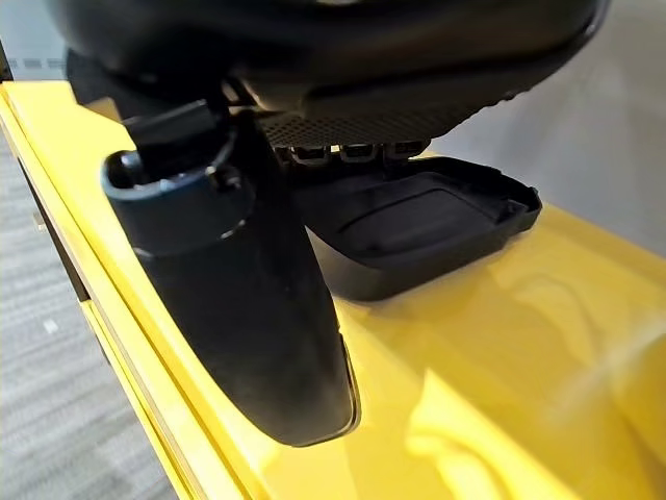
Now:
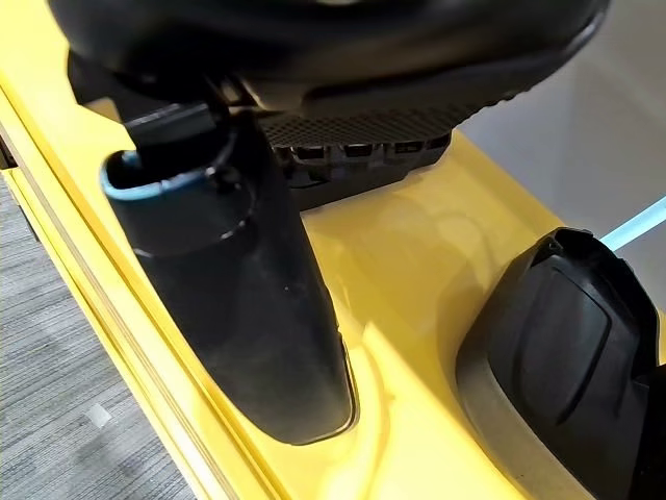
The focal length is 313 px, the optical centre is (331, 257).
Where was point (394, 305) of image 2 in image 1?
[577, 433]
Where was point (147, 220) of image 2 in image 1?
on the gripper
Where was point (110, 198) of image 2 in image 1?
on the gripper
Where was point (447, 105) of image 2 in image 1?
on the gripper
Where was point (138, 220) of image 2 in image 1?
on the gripper
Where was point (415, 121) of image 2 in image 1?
on the gripper
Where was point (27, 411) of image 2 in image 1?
out of view
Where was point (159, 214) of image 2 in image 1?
on the gripper
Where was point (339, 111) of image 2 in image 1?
on the gripper
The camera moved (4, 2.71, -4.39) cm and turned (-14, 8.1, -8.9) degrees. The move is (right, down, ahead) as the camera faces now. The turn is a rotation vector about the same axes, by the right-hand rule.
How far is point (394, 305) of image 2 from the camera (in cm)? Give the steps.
In image 1: (577, 433)
Lens distortion: small
Without the rotation = (577, 433) rotated by (14, -8.1, 8.9) degrees = (474, 359)
Shift in x = 474 - 394 = 80 px
Pixels from centre = 474 - 331 = 143 px
Depth = (focal length · move right - pixels from centre · move ahead) / shift = (313 · 4 - 143 · (-4.39)) / 80 = (1252 - (-627.77)) / 80 = 1879.77 / 80 = 23.5 cm
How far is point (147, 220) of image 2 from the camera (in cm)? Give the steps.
In image 1: it moves with the camera, so can't triangulate
Depth ≈ 5.5 cm
